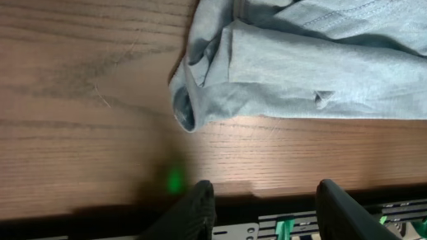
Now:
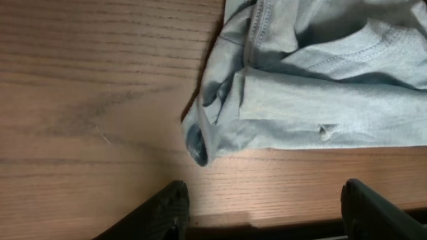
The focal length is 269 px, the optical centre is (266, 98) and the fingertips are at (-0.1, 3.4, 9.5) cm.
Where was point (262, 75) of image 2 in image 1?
[252, 30]
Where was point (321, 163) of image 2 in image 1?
[327, 134]
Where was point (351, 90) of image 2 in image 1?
[349, 51]
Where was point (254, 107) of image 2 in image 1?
[243, 67]
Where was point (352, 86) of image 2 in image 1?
[350, 46]
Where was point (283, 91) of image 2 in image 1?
[275, 49]
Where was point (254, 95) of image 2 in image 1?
[243, 52]
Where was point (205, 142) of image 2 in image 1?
[192, 105]
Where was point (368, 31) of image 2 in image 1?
out of view
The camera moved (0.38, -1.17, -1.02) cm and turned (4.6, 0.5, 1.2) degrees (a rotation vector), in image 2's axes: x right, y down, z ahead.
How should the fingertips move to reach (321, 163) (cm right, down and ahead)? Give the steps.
Match in image 1: (327, 134)
Lens distortion: small
Without the rotation = (327, 134) rotated by (-4.6, -0.5, -1.2) degrees = (326, 155)
Shift in y = 155 − 163 = -8 px, too small to triangulate
Depth by eye ≈ 28.6 cm
Right of the camera ≈ 6.0 cm
Down from the camera ≈ 7.0 cm
From the fingertips = (right, down, depth) − fingertips = (6.0, 7.0, 28.6) − (-0.1, 3.4, 9.5) = (6.1, 3.6, 19.1) cm
Between the fingers? no
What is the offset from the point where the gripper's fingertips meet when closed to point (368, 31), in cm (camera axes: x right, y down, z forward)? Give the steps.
Match in image 1: out of view, so can't triangulate
Depth by eye ≈ 20.7 cm
Right of the camera = (x − centre x) × depth ÷ focal length = (368 − 266) × 20.7 ÷ 269 = 7.8 cm
Down from the camera = (y − centre y) × depth ÷ focal length = (31 − 98) × 20.7 ÷ 269 = -5.2 cm
From the fingertips = (right, down, depth) − fingertips = (7.8, -5.2, 20.7) − (-0.1, 3.4, 9.5) = (7.9, -8.6, 11.2) cm
Between the fingers? no
